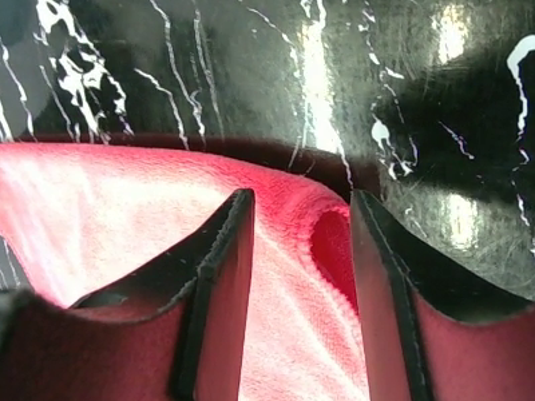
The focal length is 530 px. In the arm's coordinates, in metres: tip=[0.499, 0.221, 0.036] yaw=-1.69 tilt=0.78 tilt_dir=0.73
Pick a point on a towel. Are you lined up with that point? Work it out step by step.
Towel: at (83, 214)
Spot straight below the gripper: (347, 170)
Gap right in the image: about -0.142 m
Gap up in the image: about -0.058 m
Image right, in the arm's axes = (cos(yaw), sin(yaw)) = (cos(-1.69), sin(-1.69)) = (-0.119, -0.993)
Image up, in the arm's axes = (-sin(yaw), cos(yaw)) = (0.993, -0.119)
Move = gap right * image right + gap up * image up = -0.142 * (-0.119, -0.993) + (-0.058) * (0.993, -0.119) = (-0.041, 0.148) m
Target = tip + move = (0.499, 0.221) + (-0.041, 0.148) = (0.458, 0.369) m
Length of the move = sqrt((-0.041)^2 + 0.148^2) = 0.154 m
Lined up (within 0.02 m)? 0.154 >= 0.02, so no
